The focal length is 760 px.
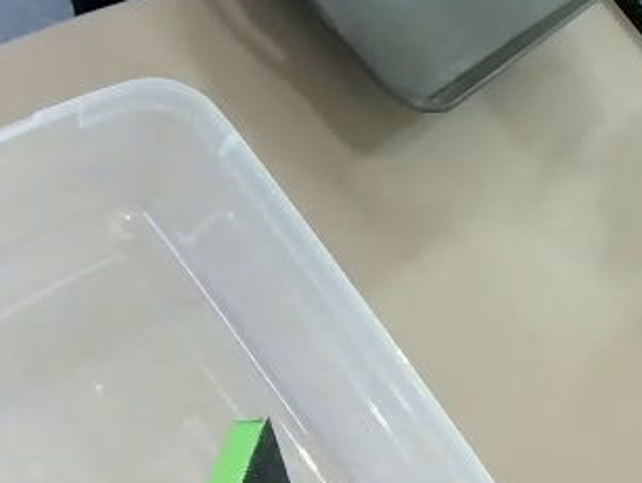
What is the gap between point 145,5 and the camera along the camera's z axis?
595mm

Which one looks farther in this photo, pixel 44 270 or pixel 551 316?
pixel 551 316

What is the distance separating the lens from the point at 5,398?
395 mm

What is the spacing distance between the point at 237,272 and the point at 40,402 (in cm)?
14.3

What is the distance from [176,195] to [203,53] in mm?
173

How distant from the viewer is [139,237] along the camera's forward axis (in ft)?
1.62

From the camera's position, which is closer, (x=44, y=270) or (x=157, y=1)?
(x=44, y=270)

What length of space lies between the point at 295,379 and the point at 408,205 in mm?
234

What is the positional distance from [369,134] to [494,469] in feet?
1.01

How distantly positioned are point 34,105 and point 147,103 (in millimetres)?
140

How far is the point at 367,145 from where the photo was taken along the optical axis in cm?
66.3

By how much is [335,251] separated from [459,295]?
132 millimetres

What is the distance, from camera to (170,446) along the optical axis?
43.7 cm

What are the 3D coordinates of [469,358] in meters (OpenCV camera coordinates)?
(0.120, 0.096, 0.606)

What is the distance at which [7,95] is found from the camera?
1.592 ft

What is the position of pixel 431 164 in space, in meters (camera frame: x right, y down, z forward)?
(0.103, -0.072, 0.704)

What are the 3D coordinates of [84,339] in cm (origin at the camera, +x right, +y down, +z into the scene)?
(-14.2, 5.9, 43.9)

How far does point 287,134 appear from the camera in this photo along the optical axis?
2.023 feet

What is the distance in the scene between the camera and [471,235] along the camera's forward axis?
68.2cm

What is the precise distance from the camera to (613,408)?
2.219ft
